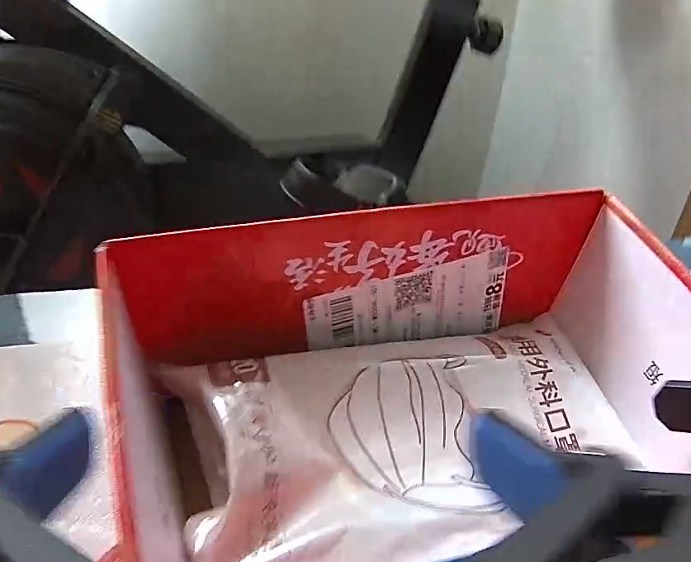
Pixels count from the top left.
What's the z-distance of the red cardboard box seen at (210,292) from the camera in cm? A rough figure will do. 31
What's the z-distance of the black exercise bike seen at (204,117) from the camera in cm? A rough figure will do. 75
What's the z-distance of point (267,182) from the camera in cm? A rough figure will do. 81
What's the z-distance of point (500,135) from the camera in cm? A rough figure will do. 116
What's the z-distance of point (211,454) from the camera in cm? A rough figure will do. 29
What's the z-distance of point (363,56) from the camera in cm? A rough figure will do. 102
